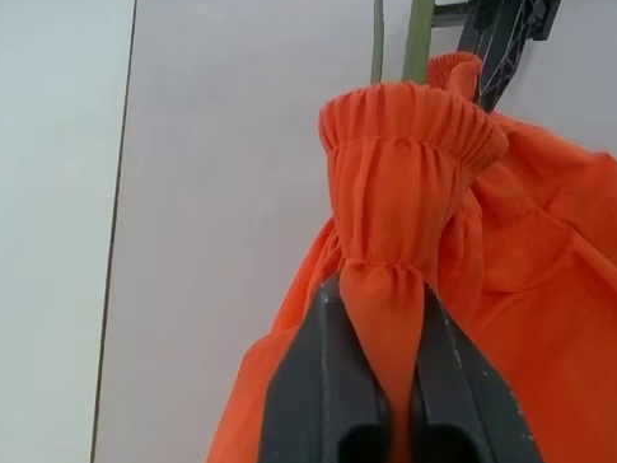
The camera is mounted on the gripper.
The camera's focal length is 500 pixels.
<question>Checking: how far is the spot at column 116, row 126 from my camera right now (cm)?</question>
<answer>39.1 cm.</answer>
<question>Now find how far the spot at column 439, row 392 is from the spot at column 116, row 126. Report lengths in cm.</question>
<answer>38.1 cm.</answer>
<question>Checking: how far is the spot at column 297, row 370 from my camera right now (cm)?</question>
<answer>6.5 cm.</answer>
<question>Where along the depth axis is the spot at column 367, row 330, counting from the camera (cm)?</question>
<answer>6.8 cm.</answer>
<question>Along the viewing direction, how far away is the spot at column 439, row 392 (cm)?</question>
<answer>6.2 cm.</answer>
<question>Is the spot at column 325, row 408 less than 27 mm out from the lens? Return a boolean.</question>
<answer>False</answer>
